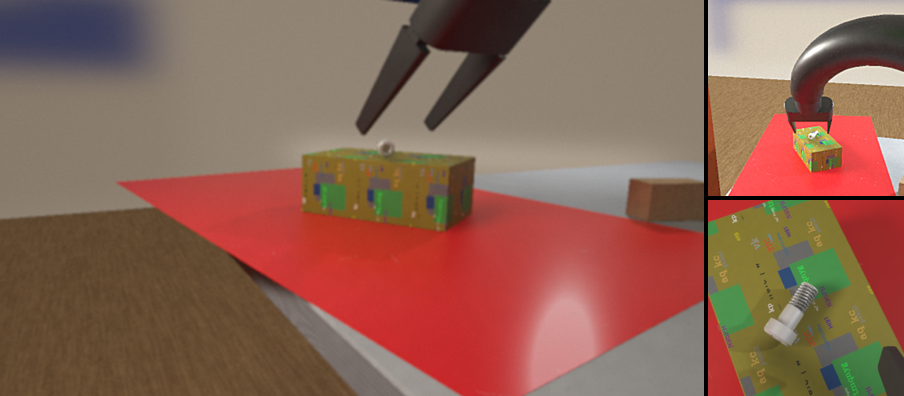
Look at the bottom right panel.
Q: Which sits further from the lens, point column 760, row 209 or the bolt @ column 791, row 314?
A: point column 760, row 209
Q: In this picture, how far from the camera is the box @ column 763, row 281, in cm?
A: 16.2
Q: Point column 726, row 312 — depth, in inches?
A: 6.1
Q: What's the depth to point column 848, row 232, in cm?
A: 25.1
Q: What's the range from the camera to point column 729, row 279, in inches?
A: 6.3
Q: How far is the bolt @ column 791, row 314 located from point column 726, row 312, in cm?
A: 4.3
